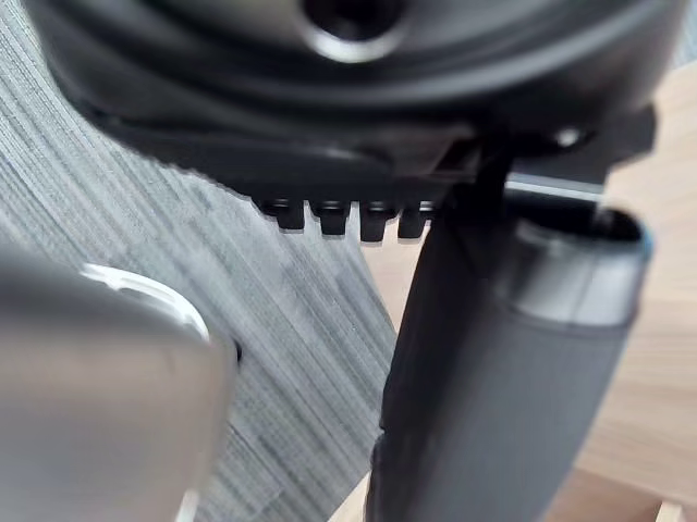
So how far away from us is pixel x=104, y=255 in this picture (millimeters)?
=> 488
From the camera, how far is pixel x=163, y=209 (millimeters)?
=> 530
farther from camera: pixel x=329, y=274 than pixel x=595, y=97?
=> Yes
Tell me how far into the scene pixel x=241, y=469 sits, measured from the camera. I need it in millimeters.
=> 565
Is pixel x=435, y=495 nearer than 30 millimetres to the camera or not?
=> No
